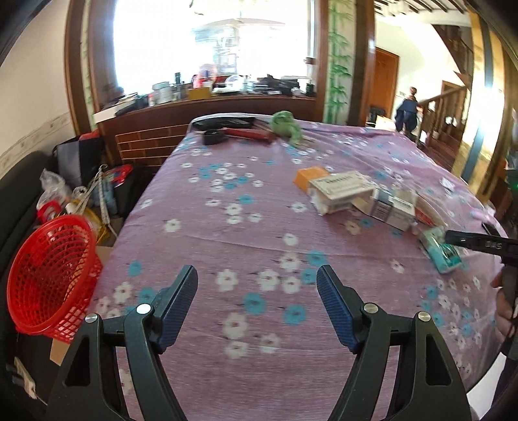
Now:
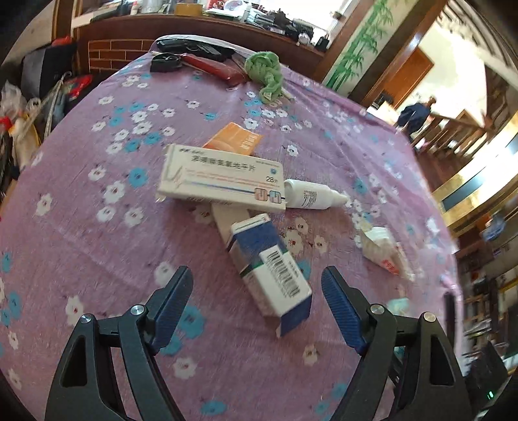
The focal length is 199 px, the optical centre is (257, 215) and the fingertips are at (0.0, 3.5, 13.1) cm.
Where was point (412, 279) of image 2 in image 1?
[445, 220]
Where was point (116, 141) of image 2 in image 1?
[215, 185]
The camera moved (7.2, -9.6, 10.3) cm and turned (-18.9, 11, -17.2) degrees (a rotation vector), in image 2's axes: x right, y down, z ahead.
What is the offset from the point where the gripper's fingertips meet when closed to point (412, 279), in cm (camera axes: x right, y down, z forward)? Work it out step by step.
Match in image 1: (445, 220)
Lens distortion: large, but it has little effect on this depth
Without the rotation = (445, 220) rotated by (18.9, -11, 17.2) degrees = (385, 201)
Shift in y = 201 - 279 = -78 px
Pixels from centre = 201 - 215 = -14 px
Depth = (focal length * move down - pixels from centre * move ahead) / shift = (199 * (-9.6) - (-14) * 10.3) / (-78) = (-1910.4 - (-144.2)) / (-78) = -1766.2 / (-78) = 22.6 cm
Right of the camera ~ 23.8 cm
Down from the camera ~ 9.9 cm
Offset = (right, down, depth) - fingertips = (23.8, 9.9, 22.6) - (0.0, 3.5, 13.1) = (23.8, 6.4, 9.5) cm
Between the fingers? no
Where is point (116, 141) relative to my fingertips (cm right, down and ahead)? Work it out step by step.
Match in image 1: (215, 185)
Lens distortion: too large to triangulate
Depth by eye ~ 18.3 cm
Right of the camera ~ -17.0 cm
Down from the camera ~ -9.0 cm
Offset = (right, down, depth) - fingertips = (-17.0, -9.0, 18.3) - (0.0, 3.5, 13.1) = (-17.0, -12.5, 5.2) cm
Between the fingers? no
